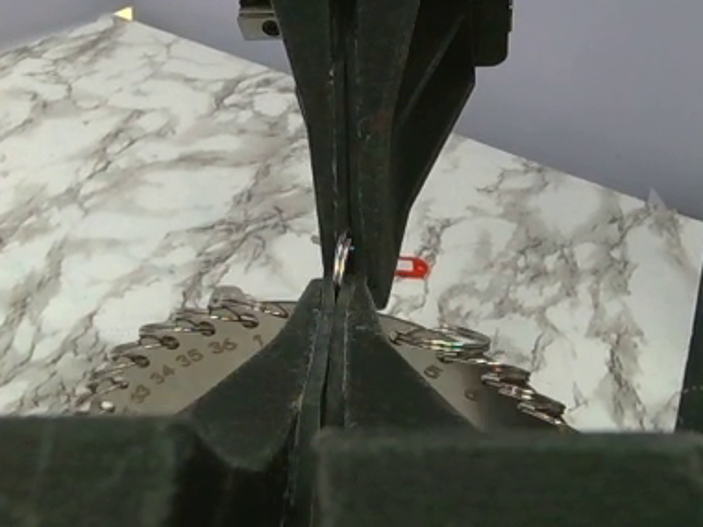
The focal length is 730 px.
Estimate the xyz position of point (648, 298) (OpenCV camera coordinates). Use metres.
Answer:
(0.230, 0.027, 0.558)

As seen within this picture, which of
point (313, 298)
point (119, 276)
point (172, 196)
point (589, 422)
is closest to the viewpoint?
point (313, 298)

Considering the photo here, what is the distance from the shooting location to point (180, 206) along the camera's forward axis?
572mm

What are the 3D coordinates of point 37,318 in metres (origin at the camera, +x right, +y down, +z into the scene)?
(-0.196, 0.034, 0.459)

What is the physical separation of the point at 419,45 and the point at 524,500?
0.495 feet

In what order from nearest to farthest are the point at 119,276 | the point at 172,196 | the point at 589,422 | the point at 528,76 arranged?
the point at 589,422 < the point at 119,276 < the point at 172,196 < the point at 528,76

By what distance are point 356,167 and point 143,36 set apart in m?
0.754

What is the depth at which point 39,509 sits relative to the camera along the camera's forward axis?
0.032 meters

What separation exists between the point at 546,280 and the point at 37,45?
1.931 feet

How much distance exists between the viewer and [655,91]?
676 mm

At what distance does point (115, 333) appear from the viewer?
45.8 centimetres

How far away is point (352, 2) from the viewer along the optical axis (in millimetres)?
150

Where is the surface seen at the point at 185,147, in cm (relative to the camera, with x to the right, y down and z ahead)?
(-14.7, -10.4, 64.4)

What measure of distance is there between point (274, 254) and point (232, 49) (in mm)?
423

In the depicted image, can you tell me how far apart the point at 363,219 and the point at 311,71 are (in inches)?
1.33

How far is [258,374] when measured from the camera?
9.7 centimetres

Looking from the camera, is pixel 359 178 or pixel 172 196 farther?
pixel 172 196

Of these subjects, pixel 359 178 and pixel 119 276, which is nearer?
pixel 359 178

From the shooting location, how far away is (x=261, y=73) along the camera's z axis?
787 millimetres

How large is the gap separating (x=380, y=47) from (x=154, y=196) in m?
0.460

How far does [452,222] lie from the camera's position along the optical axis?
23.86 inches

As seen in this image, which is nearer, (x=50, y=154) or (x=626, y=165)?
(x=50, y=154)

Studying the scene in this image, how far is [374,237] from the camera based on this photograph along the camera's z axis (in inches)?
6.24
